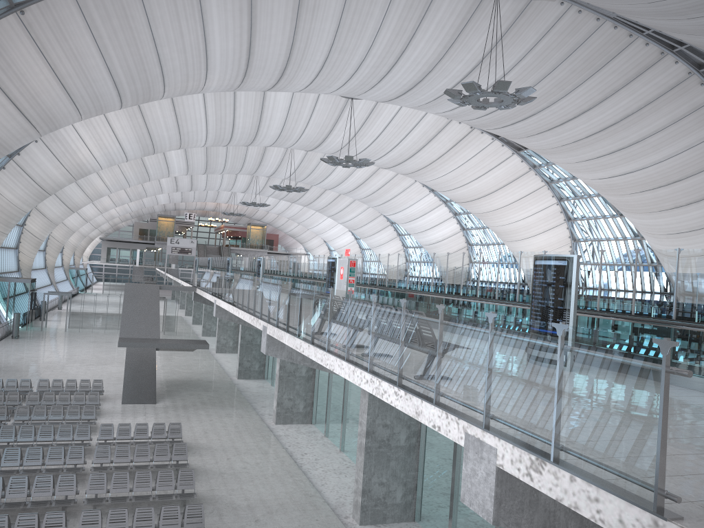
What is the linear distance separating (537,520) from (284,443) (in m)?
18.0

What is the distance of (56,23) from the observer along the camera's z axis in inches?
931

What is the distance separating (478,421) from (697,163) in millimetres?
37449

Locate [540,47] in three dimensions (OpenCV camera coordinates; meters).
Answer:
(9.50, -10.89, 30.71)

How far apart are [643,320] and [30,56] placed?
24.6 m

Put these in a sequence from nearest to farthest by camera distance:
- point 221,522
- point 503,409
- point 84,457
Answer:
point 503,409 → point 221,522 → point 84,457

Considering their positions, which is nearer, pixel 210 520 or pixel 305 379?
pixel 210 520

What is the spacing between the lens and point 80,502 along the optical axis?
15524 millimetres

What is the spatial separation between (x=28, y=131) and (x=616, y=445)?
99.2ft

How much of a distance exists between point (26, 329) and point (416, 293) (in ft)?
136

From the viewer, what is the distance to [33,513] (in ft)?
41.6

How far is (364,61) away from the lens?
102ft

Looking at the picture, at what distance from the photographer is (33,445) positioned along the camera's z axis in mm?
18814

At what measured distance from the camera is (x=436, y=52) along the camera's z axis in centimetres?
3077

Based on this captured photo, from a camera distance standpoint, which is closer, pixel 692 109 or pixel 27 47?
pixel 27 47

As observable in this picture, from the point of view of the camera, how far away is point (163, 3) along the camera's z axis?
81.2 feet

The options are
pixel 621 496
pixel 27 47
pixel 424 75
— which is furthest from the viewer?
pixel 424 75

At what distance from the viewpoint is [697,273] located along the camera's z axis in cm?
1072

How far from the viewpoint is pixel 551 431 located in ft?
15.2

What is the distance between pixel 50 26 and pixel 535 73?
2315cm

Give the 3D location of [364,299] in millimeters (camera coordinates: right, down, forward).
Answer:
(179, 499, 8593)

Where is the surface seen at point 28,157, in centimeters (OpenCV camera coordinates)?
(-2171, -713, 4093)

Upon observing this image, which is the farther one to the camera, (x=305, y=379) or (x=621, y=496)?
(x=305, y=379)
